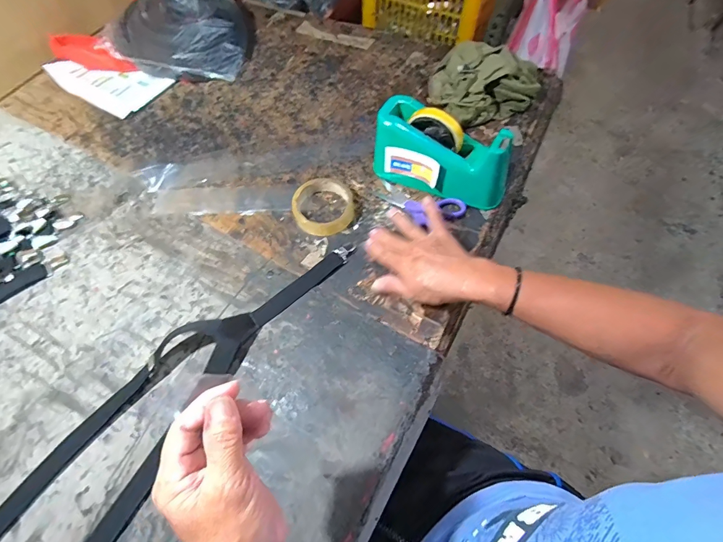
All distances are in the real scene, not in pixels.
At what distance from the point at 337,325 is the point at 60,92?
0.75 m

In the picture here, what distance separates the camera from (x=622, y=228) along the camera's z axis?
1.46 meters

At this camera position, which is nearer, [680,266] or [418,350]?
[418,350]

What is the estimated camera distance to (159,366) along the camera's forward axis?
47.5 cm

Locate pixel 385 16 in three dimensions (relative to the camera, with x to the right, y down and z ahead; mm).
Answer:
(58, -601, 884)

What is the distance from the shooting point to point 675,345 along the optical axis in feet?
1.07

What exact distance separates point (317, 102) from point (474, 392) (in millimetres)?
945

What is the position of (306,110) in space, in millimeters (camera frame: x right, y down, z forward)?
(-101, -296, 691)

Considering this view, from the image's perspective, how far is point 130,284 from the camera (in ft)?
1.77

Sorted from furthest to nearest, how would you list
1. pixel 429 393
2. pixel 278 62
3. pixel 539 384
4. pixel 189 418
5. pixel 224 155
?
pixel 539 384 → pixel 278 62 → pixel 224 155 → pixel 429 393 → pixel 189 418

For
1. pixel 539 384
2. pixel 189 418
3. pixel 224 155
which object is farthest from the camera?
pixel 539 384

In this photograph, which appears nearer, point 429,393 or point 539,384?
point 429,393

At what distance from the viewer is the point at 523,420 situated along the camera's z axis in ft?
3.71

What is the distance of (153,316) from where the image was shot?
20.16 inches

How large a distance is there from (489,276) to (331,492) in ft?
0.96

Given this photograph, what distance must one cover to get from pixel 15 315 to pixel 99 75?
1.661 feet

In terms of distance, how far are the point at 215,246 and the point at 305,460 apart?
1.068ft

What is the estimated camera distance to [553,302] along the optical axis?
0.40 m

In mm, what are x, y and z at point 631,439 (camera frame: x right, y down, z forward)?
(786, 493, 1091)

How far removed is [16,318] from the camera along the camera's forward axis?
0.52 m

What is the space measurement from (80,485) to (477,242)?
0.57 metres

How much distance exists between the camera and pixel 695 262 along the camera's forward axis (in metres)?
1.40

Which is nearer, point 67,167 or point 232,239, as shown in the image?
point 232,239
